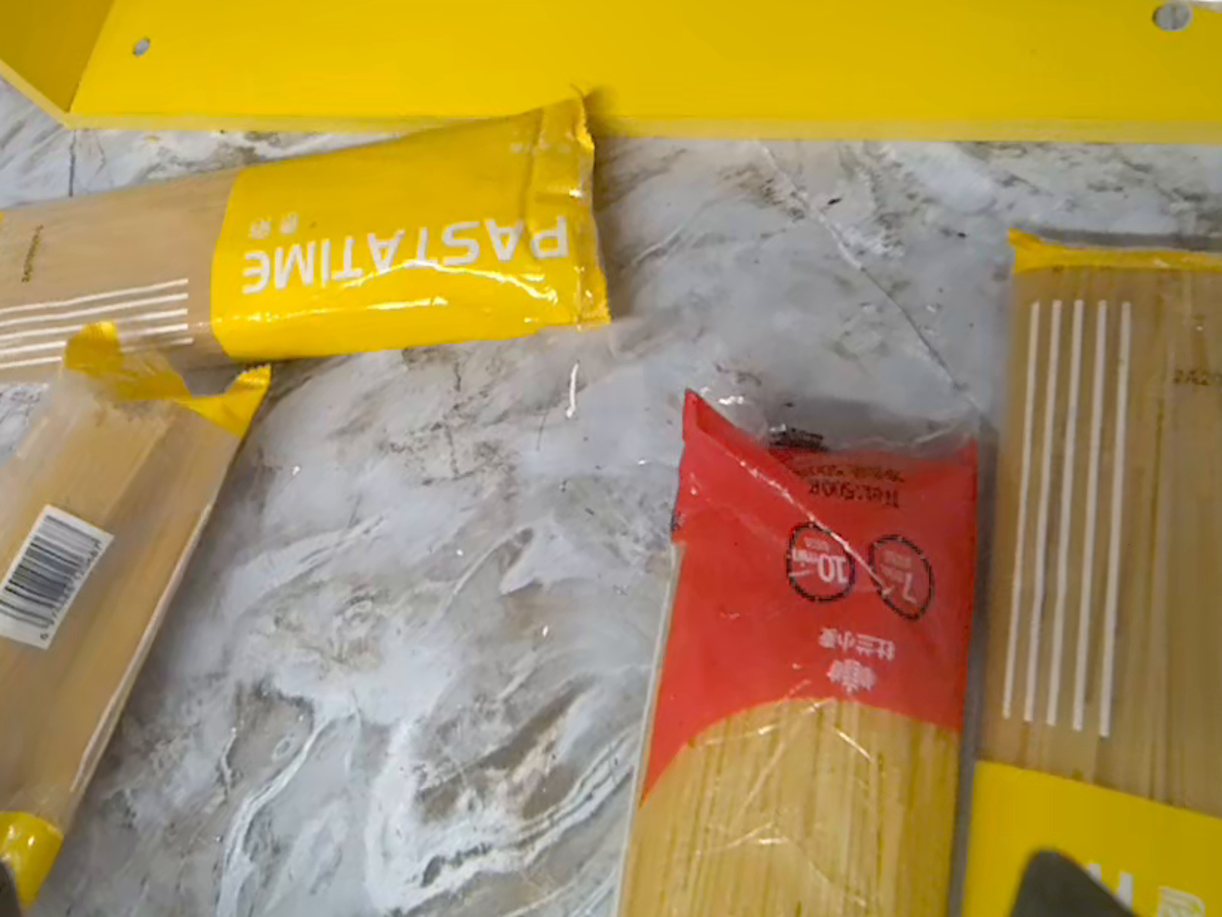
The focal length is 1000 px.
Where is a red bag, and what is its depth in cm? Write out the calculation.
Pixel: (797, 846)
Edges: (633, 815), (953, 857)
Span in pixels = sqrt((953 - 633)^2 + (857 - 815)^2) = 323 px
True span: about 7.9 cm
Distance = focal length * true span / span in pixels = 1000 * 7.9 / 323 = 24.5 cm
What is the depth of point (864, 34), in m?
0.350
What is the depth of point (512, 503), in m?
0.343
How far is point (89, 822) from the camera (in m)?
0.354
